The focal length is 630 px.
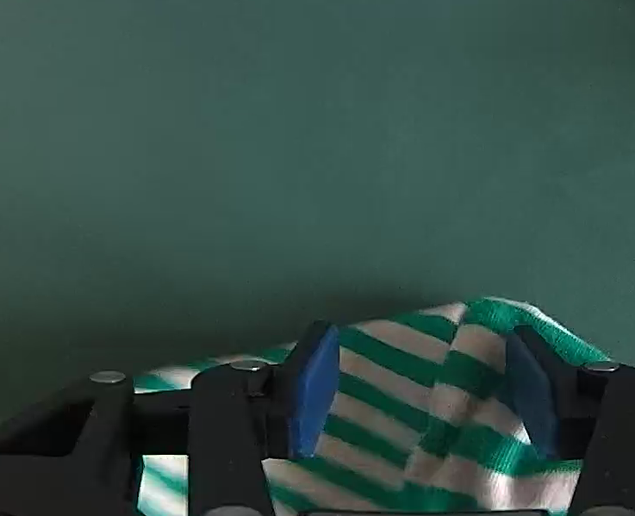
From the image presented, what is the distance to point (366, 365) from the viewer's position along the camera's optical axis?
18.0cm

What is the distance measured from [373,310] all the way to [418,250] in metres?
0.024

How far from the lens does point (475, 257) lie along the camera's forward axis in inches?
7.72

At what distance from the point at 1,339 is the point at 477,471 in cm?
20.6

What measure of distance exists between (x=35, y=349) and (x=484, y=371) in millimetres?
181

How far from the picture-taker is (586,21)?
21.3cm

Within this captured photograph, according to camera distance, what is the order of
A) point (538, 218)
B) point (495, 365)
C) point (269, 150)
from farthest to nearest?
point (269, 150)
point (538, 218)
point (495, 365)

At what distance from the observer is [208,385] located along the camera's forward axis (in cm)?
9.2

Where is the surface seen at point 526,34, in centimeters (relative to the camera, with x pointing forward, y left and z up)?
(22.0, -7.6, 8.3)

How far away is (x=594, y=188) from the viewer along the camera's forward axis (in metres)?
0.190

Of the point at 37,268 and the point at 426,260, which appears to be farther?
the point at 37,268

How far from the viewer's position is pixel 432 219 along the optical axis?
206 millimetres

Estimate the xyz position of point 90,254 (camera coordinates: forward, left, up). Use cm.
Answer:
(25.2, 9.3, 0.0)

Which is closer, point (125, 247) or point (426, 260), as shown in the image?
point (426, 260)

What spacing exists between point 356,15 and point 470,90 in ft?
0.213

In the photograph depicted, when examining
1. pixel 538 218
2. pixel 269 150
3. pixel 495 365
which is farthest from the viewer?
pixel 269 150

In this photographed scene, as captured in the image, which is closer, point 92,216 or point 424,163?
point 424,163

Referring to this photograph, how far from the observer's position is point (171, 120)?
0.867ft

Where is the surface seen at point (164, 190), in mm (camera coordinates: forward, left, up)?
(251, 61, 25)

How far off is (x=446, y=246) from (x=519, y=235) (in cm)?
2.3

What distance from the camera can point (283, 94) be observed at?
248 mm

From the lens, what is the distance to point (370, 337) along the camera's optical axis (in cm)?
18.2

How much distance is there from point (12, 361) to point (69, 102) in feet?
0.416
